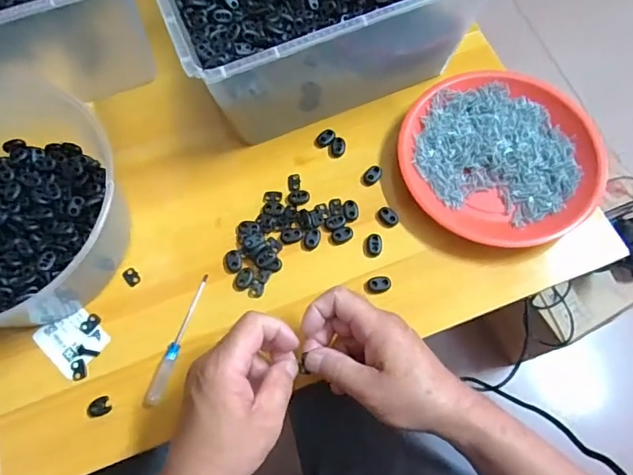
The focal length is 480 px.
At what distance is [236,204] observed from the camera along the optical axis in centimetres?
49.0

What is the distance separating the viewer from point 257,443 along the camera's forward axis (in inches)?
12.70

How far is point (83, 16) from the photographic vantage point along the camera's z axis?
576 mm

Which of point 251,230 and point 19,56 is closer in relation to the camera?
point 251,230

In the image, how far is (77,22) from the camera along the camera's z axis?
1.889ft

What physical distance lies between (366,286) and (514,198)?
0.576ft

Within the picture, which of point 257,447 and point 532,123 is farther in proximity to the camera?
point 532,123

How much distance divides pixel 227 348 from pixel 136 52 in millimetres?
448

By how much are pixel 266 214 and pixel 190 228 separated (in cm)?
7.9

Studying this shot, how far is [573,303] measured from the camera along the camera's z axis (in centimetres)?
71.3

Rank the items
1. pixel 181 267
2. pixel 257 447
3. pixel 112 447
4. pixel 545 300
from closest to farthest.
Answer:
pixel 257 447 < pixel 112 447 < pixel 181 267 < pixel 545 300

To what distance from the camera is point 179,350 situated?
0.43m

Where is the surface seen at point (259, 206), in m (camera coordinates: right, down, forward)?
(-0.059, -0.032, 0.489)

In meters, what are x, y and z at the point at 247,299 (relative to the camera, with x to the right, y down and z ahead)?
(-0.066, 0.059, 0.452)

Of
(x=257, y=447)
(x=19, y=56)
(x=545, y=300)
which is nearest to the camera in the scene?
(x=257, y=447)

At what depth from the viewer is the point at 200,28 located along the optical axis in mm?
517

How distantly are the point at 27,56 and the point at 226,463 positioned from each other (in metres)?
0.52

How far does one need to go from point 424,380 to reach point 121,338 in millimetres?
282

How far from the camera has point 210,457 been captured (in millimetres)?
306

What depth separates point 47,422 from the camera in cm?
41.3

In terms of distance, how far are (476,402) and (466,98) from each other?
317mm

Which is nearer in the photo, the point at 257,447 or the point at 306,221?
the point at 257,447

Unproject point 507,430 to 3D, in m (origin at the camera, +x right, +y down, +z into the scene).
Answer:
(0.131, 0.132, 0.326)
